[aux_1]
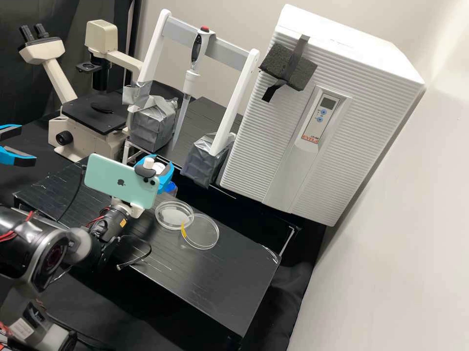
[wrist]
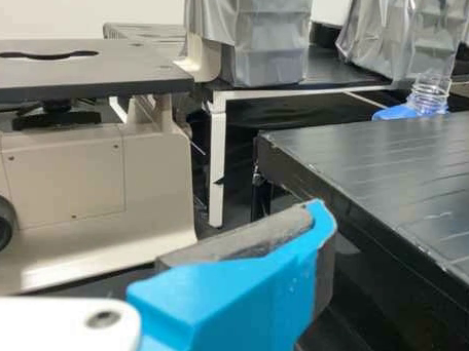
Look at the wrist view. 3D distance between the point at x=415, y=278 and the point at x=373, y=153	4.5 inches
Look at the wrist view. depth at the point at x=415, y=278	7.7 inches
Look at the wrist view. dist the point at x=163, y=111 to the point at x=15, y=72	4.5 inches
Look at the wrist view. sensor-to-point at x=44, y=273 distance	15.8 inches
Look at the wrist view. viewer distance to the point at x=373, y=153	11.5 inches
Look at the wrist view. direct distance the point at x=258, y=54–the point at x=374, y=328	10.3 inches
